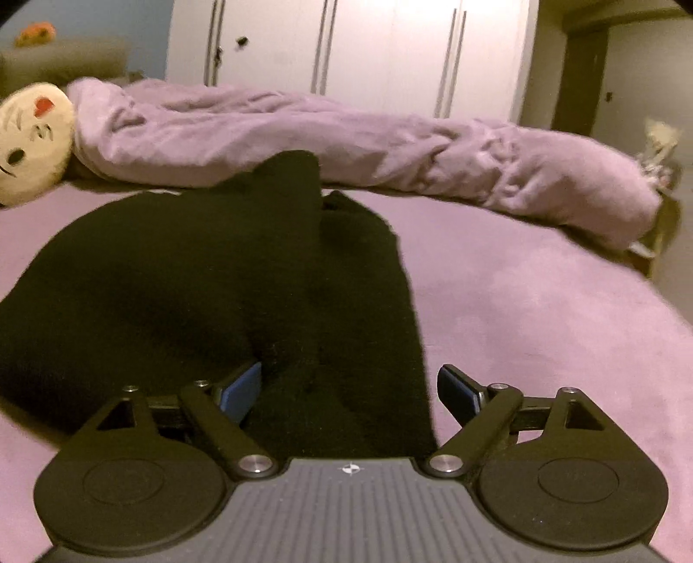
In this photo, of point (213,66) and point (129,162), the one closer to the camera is point (129,162).
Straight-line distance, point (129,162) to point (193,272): 447 mm.
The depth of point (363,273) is 198 mm.
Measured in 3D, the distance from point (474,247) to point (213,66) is 2280 mm.
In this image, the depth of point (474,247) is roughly 372 mm.
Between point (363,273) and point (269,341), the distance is 77 mm.
